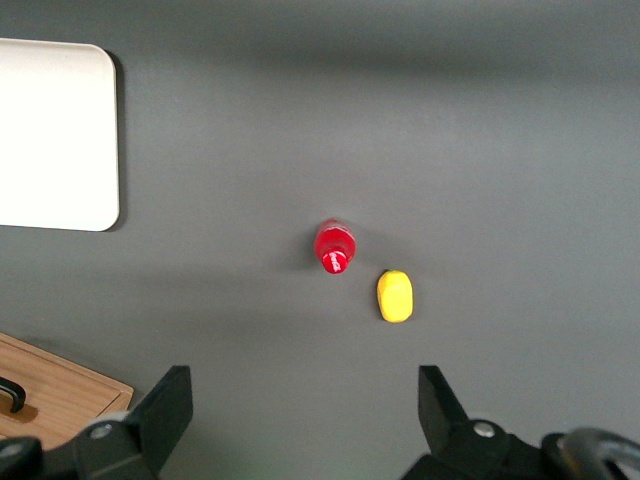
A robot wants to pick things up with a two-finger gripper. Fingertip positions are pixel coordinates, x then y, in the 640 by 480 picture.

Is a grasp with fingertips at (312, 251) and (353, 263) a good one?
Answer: Yes

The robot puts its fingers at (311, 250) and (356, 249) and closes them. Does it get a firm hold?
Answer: Yes

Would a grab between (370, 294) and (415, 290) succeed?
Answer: Yes

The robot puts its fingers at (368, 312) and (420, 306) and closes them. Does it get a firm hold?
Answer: Yes

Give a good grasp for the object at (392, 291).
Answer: [[370, 294], [415, 292]]

